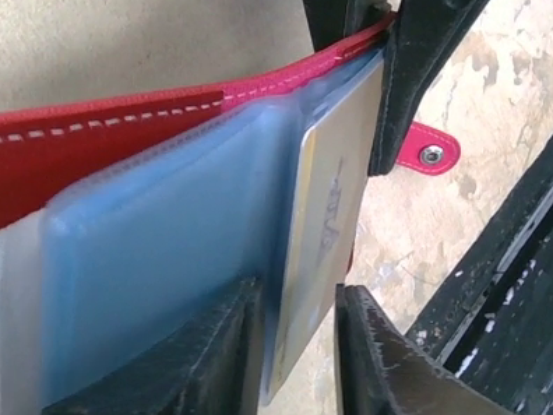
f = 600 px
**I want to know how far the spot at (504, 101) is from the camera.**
It's about 30.5 centimeters away.

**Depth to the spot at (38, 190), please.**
I'd estimate 9.7 centimeters.

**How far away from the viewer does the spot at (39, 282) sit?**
It's roughly 9.1 centimeters from the lens.

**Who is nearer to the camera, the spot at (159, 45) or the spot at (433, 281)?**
That would be the spot at (159, 45).

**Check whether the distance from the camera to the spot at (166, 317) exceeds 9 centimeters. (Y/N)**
Y

